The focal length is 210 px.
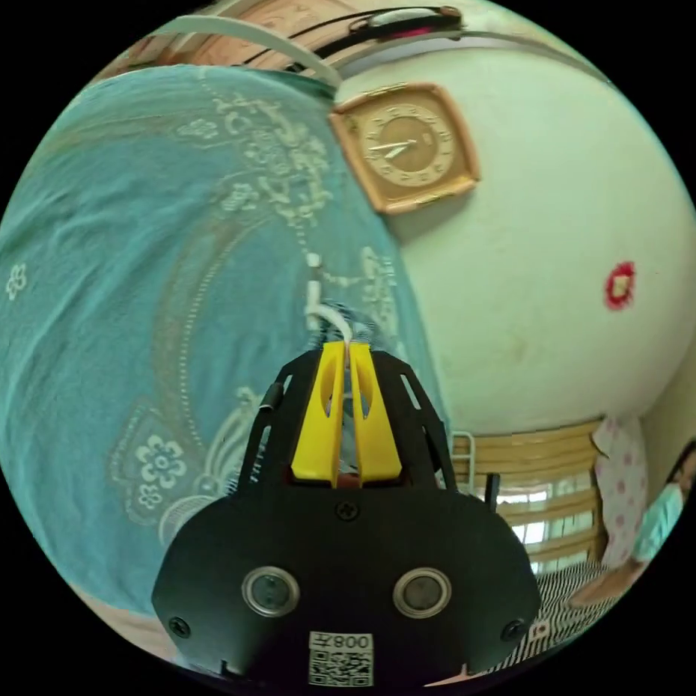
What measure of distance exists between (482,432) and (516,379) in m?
0.863

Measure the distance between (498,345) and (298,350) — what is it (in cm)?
113.1

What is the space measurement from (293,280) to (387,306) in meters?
0.355

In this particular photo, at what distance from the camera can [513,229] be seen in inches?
22.68

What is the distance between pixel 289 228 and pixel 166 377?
24.4cm

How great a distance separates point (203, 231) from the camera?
15.9 cm

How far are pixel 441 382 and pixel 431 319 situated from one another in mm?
546

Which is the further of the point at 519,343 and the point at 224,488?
the point at 519,343

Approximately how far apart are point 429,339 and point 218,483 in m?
1.104

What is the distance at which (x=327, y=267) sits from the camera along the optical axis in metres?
0.340

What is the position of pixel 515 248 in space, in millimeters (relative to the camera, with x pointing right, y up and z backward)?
(662, 395, -624)

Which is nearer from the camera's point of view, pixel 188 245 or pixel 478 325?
pixel 188 245

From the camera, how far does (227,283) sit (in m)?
0.184

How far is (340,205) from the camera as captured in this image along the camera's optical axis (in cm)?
39.9

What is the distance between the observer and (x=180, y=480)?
11.7 centimetres

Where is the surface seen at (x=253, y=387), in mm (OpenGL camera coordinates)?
(-97, -40, -201)

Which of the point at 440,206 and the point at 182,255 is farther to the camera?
the point at 440,206

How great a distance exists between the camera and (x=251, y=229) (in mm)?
210

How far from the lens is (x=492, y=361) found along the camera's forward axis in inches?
41.88

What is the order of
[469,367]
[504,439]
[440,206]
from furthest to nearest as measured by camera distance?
[504,439], [469,367], [440,206]

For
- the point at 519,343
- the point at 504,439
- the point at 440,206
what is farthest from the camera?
the point at 504,439

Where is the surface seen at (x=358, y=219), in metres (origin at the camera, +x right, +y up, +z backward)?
(0.028, 0.321, -0.473)

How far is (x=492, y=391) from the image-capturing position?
4.103 ft
